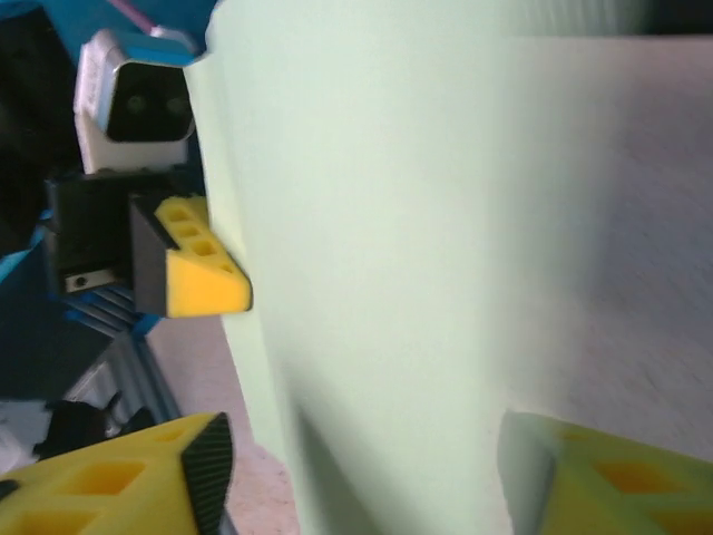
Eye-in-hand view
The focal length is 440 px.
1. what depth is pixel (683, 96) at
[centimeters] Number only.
43.2
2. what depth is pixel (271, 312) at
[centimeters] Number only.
19.0
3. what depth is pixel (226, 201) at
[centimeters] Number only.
19.7
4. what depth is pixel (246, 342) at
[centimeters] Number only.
21.5
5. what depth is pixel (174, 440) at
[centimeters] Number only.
8.0
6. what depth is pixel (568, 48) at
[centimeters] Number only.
55.6
